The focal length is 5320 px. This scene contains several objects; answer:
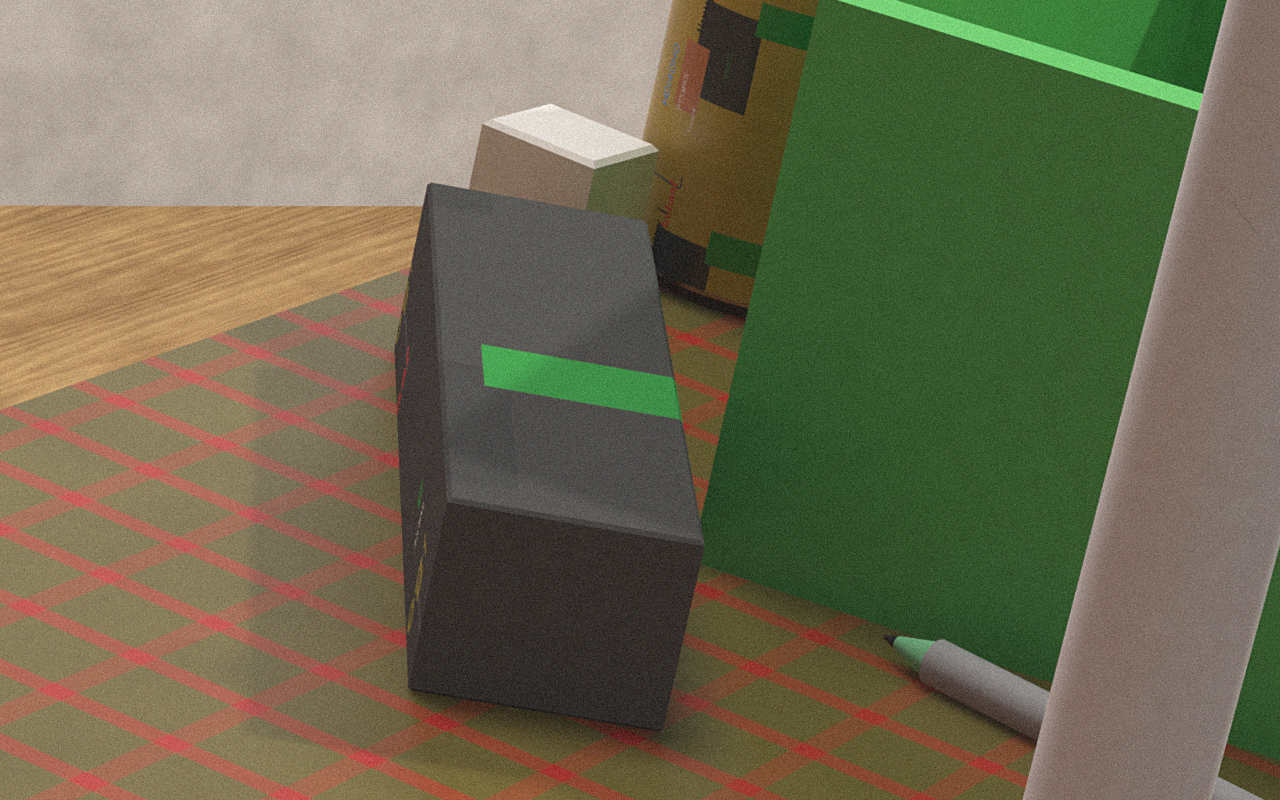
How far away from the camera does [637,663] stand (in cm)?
97.7

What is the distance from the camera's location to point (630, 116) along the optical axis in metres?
4.050

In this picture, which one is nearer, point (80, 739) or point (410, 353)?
point (80, 739)

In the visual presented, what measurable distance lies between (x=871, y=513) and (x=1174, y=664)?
372 mm

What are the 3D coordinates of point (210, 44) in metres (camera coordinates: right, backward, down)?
(-0.309, -3.827, -0.256)

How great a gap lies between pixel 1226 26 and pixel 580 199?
0.537 m

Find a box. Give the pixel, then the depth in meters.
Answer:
[541, 462], 0.989 meters

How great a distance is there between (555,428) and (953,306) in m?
0.084

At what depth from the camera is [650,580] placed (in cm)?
97.1

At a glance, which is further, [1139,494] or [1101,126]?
[1101,126]

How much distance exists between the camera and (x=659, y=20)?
4028 millimetres

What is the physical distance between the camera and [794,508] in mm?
1054

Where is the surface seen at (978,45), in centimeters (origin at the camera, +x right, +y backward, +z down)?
(6.5, -101.6, -6.8)

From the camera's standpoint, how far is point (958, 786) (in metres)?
0.988

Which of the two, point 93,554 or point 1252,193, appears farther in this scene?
point 93,554

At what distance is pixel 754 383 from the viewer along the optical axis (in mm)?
1050

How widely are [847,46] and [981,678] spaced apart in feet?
0.407

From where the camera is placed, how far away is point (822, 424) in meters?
1.047
